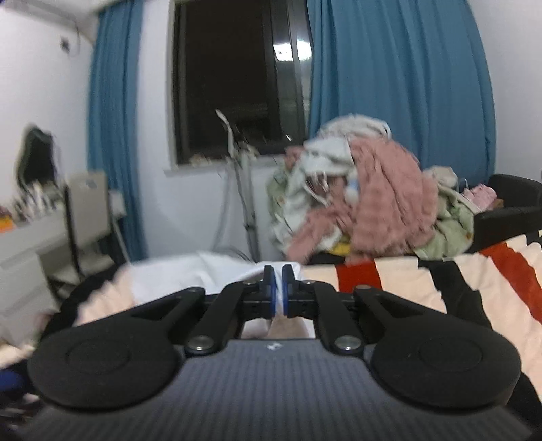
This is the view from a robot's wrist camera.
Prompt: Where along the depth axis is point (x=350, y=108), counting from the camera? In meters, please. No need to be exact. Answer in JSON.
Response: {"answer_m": 1.4}

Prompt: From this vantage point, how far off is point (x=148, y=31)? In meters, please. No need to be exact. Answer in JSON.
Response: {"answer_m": 1.5}

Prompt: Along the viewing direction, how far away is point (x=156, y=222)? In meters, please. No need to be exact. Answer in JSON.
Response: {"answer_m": 1.8}

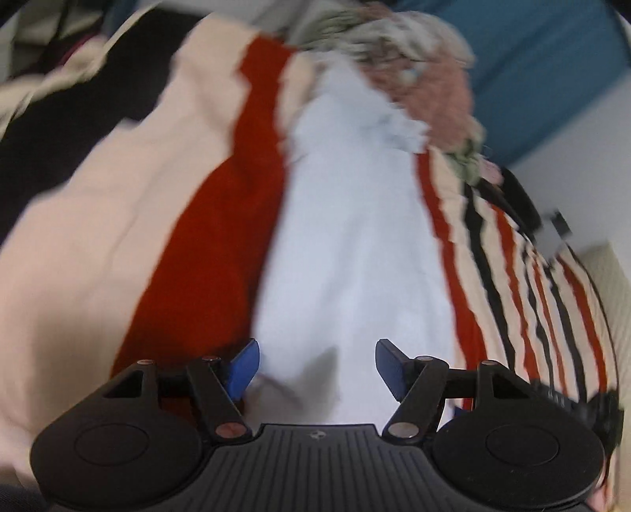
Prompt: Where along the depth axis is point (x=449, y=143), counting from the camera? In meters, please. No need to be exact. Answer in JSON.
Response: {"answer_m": 1.2}

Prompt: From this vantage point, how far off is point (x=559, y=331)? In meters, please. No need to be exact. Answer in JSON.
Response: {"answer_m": 0.8}

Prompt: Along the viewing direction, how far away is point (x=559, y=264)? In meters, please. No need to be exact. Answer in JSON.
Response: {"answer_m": 1.1}

